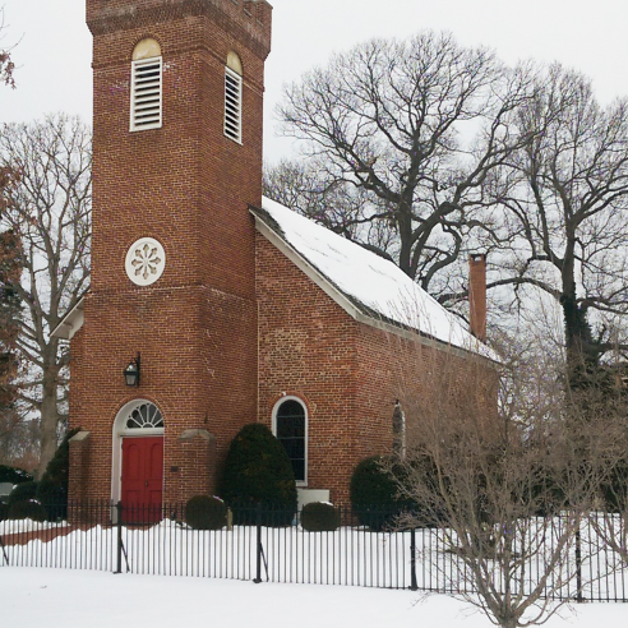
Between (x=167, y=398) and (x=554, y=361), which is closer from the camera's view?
(x=554, y=361)

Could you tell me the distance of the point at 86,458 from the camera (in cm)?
2419

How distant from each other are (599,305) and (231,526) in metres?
23.0

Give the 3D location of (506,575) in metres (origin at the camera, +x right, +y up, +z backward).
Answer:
(1.43, -1.94, -8.00)

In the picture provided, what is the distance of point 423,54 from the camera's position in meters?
46.5

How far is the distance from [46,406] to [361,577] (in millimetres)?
24070

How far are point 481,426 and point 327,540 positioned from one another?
6589mm

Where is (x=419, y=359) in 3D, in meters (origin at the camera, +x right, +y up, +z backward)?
(1.88, -0.81, -19.04)

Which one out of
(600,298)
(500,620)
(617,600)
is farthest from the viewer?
(600,298)

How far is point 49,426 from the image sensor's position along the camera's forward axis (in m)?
39.3

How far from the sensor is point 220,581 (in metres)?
16.8

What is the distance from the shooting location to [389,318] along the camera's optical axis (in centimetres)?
2558

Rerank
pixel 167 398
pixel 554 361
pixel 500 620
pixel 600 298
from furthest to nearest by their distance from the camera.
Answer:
pixel 600 298, pixel 167 398, pixel 554 361, pixel 500 620

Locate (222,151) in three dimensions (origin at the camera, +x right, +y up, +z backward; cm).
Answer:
(-214, 381, -2483)

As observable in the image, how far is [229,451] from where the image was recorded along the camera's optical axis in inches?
934

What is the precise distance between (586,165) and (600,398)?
24.6 metres

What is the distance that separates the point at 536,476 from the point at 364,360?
8.78m

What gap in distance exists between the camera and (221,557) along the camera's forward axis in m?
18.7

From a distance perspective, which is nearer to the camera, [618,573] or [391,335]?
[618,573]

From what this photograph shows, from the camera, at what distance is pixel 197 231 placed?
2358 centimetres

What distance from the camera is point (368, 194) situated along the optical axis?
1871 inches

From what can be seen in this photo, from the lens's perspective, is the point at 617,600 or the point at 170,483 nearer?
the point at 617,600

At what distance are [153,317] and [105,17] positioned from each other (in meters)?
7.43
